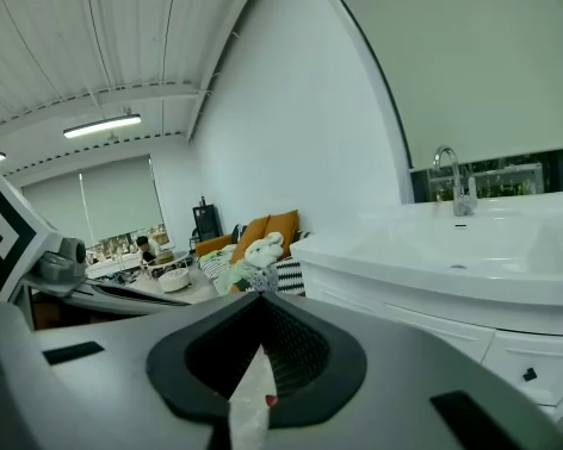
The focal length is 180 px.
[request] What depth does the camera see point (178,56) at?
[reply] 1.41 metres
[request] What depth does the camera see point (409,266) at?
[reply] 0.36 metres
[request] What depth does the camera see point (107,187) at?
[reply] 2.83 metres
